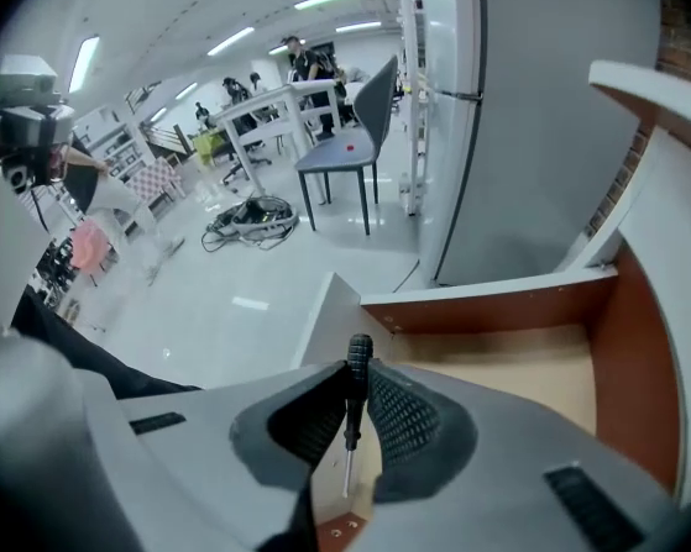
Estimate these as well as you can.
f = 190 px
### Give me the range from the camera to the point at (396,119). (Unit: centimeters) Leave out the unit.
225.5

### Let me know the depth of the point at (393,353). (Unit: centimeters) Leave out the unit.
24.7

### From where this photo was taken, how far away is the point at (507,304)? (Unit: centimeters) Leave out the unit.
13.7

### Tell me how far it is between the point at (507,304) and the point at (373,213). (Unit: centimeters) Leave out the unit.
108.3

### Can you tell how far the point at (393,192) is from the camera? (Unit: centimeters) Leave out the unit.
124.1

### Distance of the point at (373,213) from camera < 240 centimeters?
Yes

